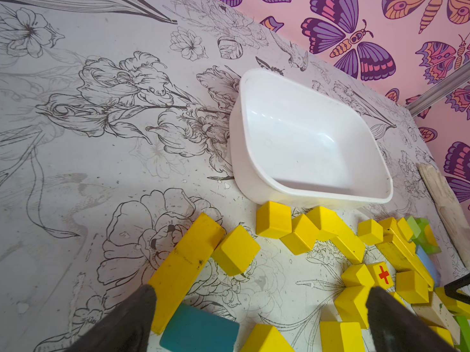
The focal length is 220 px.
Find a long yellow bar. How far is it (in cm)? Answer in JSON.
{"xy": [185, 264], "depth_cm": 18.2}
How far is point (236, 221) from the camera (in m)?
0.240
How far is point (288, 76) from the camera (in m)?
0.437
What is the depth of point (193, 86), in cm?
29.6
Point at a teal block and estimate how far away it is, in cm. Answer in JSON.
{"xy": [198, 337], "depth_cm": 15.8}
